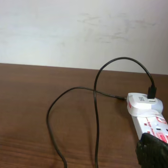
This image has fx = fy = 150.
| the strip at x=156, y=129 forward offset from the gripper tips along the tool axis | 0.17 meters |
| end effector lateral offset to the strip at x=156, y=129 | Right by 0.18 meters |
